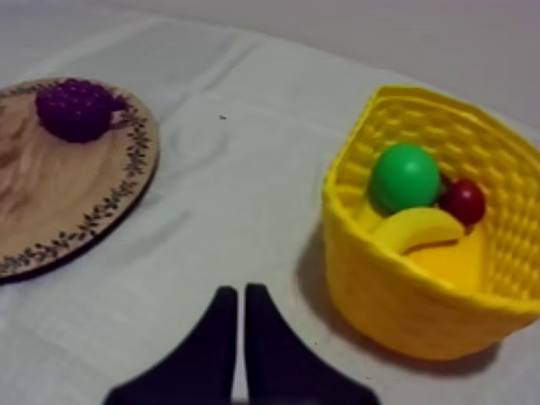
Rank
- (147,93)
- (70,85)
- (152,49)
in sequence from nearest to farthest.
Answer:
(70,85)
(147,93)
(152,49)

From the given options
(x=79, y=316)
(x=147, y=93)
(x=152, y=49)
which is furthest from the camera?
(x=152, y=49)

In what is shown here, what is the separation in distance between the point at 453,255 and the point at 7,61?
63.0 cm

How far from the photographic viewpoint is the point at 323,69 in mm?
567

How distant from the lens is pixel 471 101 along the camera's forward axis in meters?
0.576

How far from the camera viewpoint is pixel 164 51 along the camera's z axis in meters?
0.553

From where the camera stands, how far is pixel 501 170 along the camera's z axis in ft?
1.158

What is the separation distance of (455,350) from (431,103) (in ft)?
0.719

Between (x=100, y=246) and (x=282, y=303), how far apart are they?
15.0 centimetres

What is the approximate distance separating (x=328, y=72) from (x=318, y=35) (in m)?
0.088

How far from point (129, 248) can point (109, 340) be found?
8.2 cm

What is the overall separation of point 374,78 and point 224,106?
0.773 feet

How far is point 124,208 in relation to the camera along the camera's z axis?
0.332 metres

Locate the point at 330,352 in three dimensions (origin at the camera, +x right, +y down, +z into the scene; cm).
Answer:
(4.2, 10.4, 27.7)

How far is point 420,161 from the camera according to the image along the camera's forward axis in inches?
13.64

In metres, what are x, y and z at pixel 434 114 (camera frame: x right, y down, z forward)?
(0.152, -0.081, 0.360)

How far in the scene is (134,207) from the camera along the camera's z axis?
34.7 cm

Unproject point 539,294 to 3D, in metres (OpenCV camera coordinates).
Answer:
(0.190, 0.064, 0.245)

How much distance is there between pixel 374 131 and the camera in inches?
13.91

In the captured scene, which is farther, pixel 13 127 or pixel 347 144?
pixel 13 127

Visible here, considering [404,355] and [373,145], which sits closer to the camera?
[404,355]

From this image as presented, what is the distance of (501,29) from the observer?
50.1 centimetres
